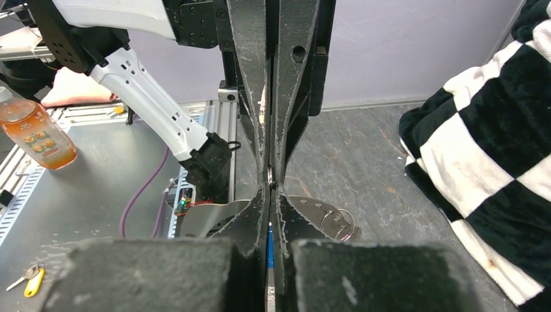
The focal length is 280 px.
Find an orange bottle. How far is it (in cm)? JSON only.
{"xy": [35, 133], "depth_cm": 59.2}
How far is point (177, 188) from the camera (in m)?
0.62
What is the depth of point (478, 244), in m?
0.50
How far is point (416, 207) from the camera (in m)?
0.56
